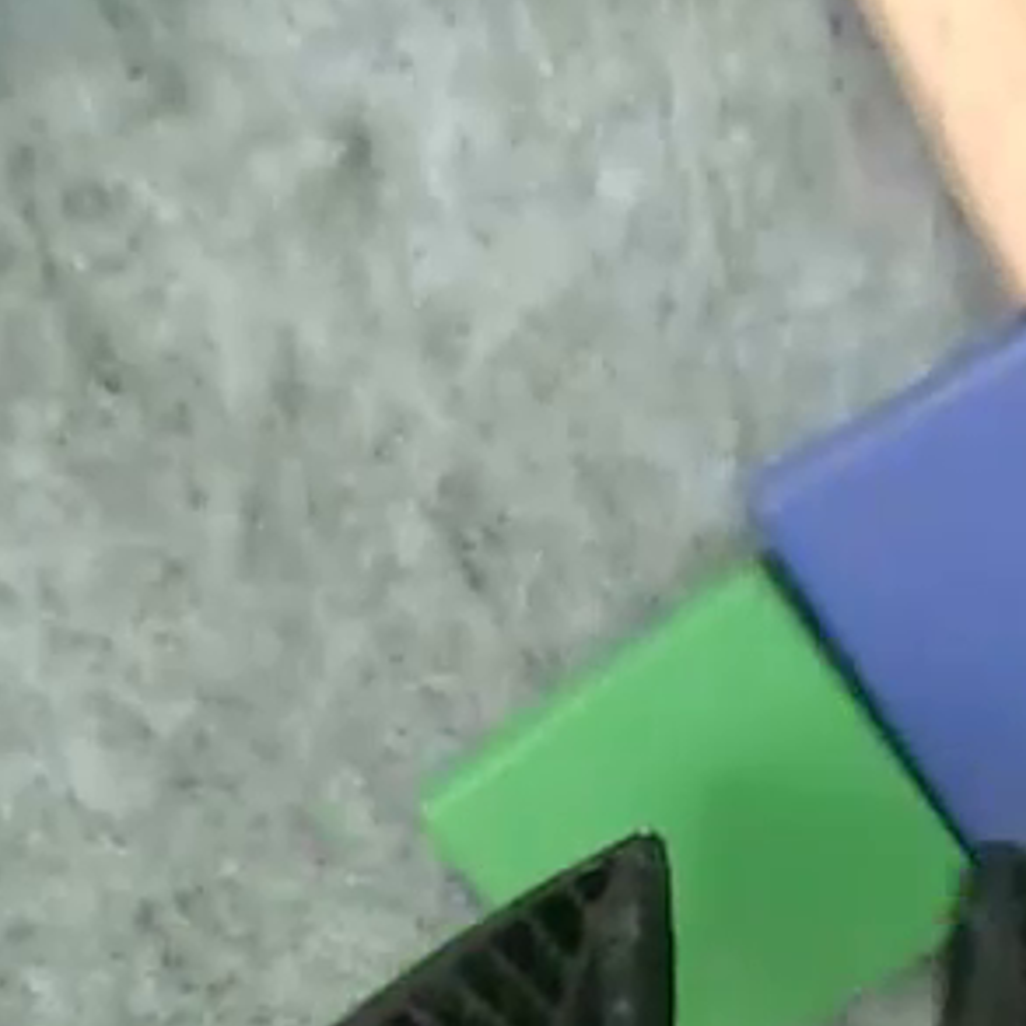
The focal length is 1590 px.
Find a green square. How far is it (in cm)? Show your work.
Position in the image: (719, 733)
Edge pixels: (583, 679), (822, 1020)
Apparent span = √((822 - 583)² + (1020 - 679)²) = 416 px
Real span ≈ 3.7 cm
Depth = focal length × real span / apparent span = 1590 × 3.7 / 416 = 14.1 cm
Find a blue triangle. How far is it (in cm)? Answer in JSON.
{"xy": [978, 541], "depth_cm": 12.7}
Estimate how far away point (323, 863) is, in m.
0.142
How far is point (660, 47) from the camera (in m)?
0.123
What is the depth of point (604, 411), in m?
0.131
